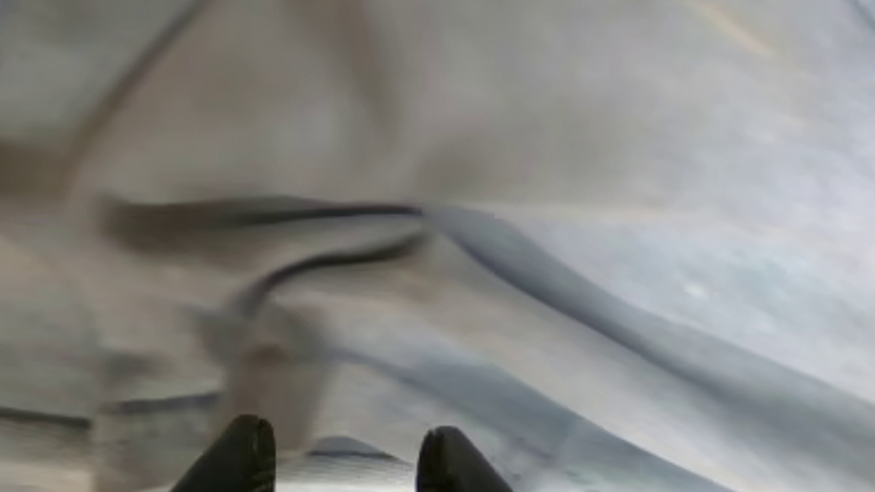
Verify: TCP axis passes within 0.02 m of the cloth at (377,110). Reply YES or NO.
NO
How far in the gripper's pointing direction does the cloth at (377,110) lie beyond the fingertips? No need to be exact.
around 0.04 m
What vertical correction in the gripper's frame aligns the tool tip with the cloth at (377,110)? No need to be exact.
up by 0.03 m
